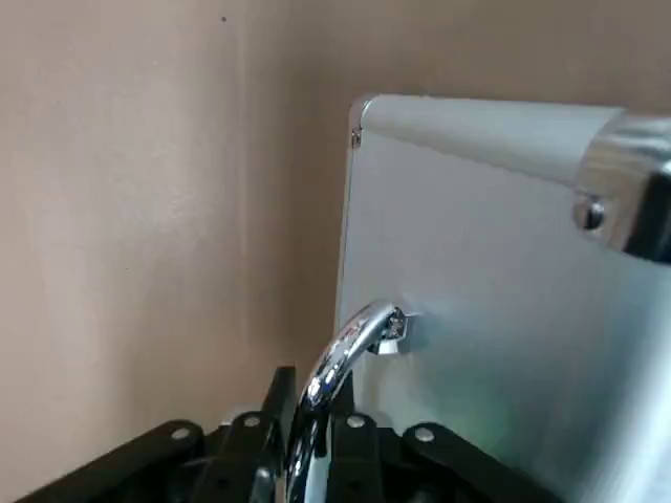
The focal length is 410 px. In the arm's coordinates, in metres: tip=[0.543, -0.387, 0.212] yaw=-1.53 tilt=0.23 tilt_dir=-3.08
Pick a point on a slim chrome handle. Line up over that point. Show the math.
Slim chrome handle: pixel (338, 368)
Where the gripper would land: (315, 389)
Error right in the image ≈ 0.009 m
Error up in the image ≈ 0.016 m
Image right, in the arm's axes = (cos(yaw), sin(yaw)) = (cos(-1.53), sin(-1.53)) = (0.041, -0.999)
Image up, in the arm's axes = (-sin(yaw), cos(yaw)) = (0.999, 0.041)
Move = error right × image right + error up × image up = 0.009 × (0.041, -0.999) + 0.016 × (0.999, 0.041) = (0.016, -0.008) m
Target = tip + move = (0.543, -0.387) + (0.016, -0.008) = (0.559, -0.395) m
Length of the move = √(0.016² + (-0.008)²) = 0.018 m
Lined up to begin with (within 0.02 m)? 0.018 < 0.02, so yes
